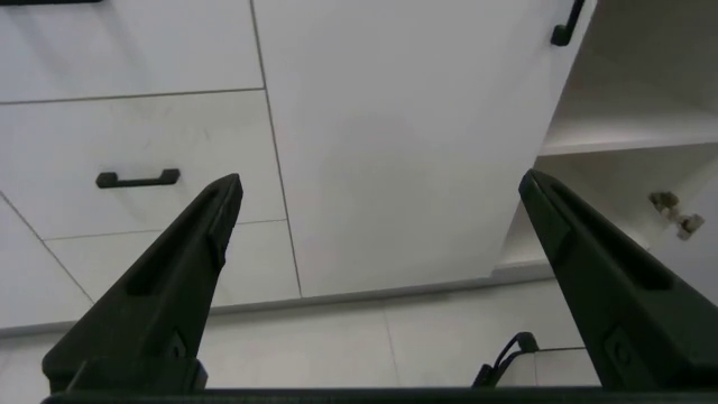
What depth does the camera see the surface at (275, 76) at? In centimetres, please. 43.9
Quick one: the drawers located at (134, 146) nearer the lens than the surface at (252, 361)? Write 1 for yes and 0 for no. 1
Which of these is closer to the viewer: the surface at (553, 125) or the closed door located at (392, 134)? closed door located at (392, 134)
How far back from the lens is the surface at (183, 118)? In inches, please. 18.2
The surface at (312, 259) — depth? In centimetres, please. 66.3
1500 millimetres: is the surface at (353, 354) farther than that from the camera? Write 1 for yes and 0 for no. 0
